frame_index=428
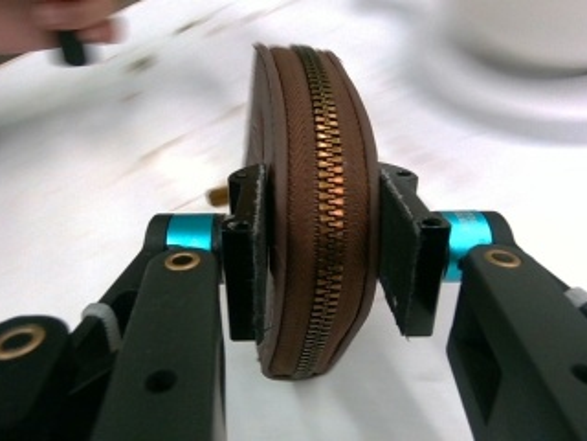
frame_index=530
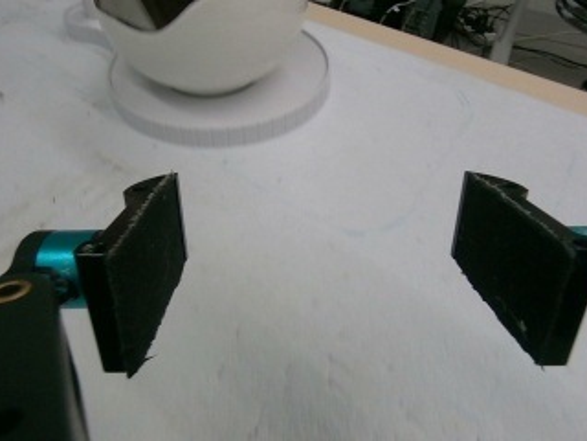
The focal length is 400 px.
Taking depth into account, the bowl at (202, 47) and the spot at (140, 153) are 8.0 centimetres apart.
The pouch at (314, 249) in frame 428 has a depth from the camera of 9.3 centimetres.
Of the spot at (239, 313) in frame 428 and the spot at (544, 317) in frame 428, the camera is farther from the spot at (239, 313) in frame 428.
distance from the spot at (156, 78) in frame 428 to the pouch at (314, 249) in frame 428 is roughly 29.3 centimetres
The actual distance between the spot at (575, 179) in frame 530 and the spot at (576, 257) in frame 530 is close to 21.8 centimetres.
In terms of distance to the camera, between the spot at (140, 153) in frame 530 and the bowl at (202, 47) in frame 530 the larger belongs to the spot at (140, 153) in frame 530.
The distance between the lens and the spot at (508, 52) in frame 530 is 149.0 centimetres.
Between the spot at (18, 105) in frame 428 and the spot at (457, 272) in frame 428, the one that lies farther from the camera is the spot at (18, 105) in frame 428.
